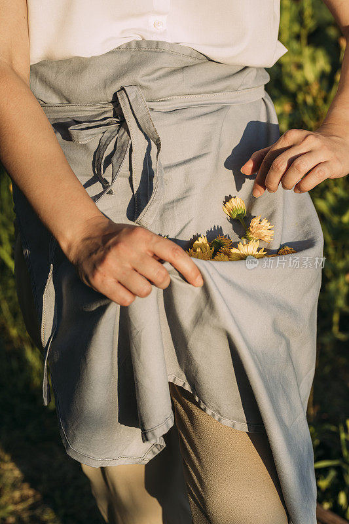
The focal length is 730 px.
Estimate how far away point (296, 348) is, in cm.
97.3
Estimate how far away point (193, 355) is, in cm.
91.0
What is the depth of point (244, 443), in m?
0.95
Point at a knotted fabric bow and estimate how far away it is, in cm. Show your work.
Position in the image: (123, 143)
Endpoints: (116, 92), (149, 224)
Size in pixels = √((149 - 116)² + (224 - 92)²) = 136 px
True size ≈ 18.0 cm
Distance = focal length · true size / size in pixels = 730 · 18.0 / 136 = 96.6 cm
